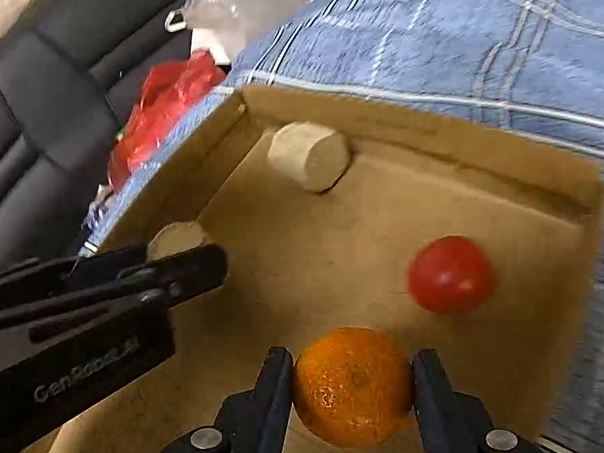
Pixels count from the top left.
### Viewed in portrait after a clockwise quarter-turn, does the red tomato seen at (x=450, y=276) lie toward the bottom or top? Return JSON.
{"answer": "bottom"}

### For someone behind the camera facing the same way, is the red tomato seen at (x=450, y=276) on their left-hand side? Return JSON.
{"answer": "no"}

